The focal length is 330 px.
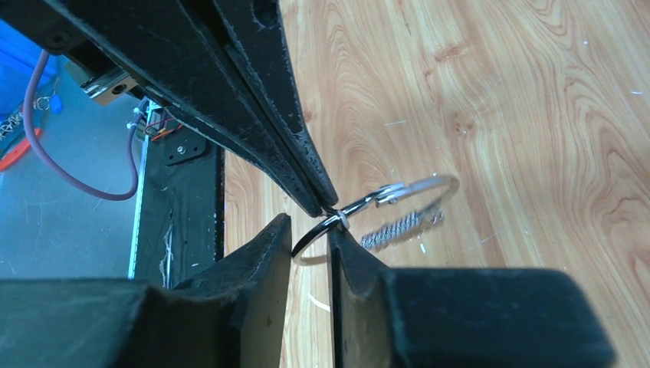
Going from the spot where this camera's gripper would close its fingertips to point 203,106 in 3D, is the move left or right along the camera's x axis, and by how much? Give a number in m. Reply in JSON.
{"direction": "left", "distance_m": 0.026}

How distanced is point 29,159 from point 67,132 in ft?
0.301

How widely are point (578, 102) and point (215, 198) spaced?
0.381m

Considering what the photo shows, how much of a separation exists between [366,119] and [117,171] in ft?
1.221

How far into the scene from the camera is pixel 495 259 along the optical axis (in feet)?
0.881

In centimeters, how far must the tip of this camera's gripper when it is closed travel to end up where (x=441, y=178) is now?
19.8

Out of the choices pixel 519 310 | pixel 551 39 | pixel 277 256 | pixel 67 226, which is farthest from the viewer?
pixel 67 226

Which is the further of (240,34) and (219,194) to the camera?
(219,194)

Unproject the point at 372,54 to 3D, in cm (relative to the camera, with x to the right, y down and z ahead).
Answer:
(6.0, -15.0, 38.6)

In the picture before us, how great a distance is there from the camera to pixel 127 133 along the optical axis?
1.643 feet

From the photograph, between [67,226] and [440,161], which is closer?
[440,161]

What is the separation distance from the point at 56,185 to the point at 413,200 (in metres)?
0.554

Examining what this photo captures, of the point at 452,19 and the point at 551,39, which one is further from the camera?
the point at 452,19

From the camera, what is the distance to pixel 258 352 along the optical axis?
0.086m

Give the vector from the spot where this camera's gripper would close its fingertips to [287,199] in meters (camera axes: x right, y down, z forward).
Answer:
(-0.031, 0.001, 0.211)

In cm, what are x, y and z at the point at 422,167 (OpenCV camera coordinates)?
(9.7, -1.4, 31.7)

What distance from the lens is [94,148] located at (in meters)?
0.518

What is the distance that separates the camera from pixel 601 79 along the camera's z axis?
0.938 feet

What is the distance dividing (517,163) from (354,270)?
0.264 metres

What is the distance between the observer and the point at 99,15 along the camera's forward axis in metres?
0.064

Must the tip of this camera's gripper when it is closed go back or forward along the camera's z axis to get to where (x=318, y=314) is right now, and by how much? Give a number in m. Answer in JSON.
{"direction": "forward", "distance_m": 0.156}

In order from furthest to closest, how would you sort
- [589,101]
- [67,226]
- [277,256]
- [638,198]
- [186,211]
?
1. [67,226]
2. [186,211]
3. [589,101]
4. [638,198]
5. [277,256]

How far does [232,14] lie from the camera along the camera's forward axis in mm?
80

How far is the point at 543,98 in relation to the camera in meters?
0.298

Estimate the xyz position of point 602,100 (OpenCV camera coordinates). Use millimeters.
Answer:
(241, -70, 279)

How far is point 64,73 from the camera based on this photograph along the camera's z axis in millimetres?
642

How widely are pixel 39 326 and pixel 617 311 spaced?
0.318m
